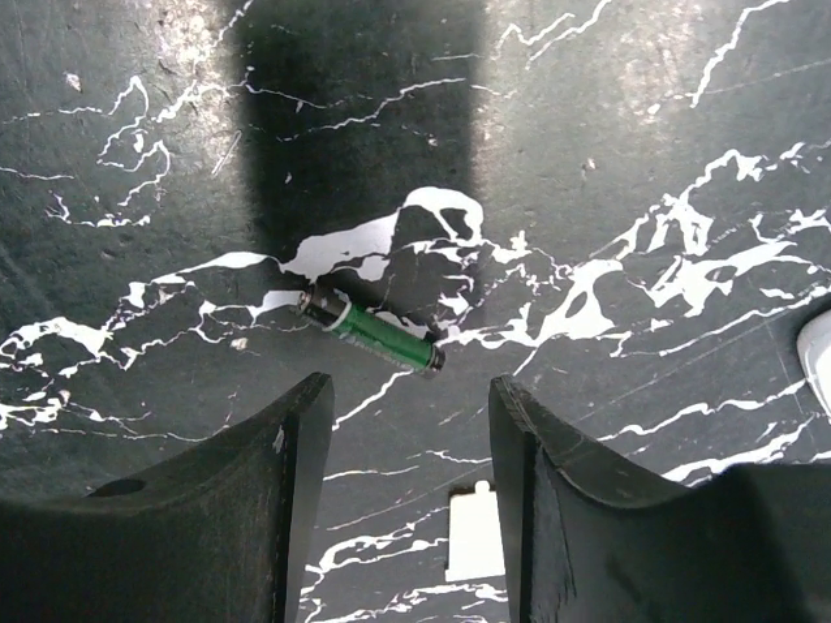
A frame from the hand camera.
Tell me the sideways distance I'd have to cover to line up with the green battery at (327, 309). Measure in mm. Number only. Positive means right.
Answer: -20
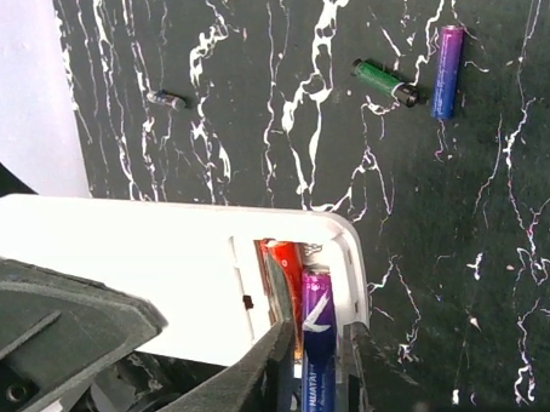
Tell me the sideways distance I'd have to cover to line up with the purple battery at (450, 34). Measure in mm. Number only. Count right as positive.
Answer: +60
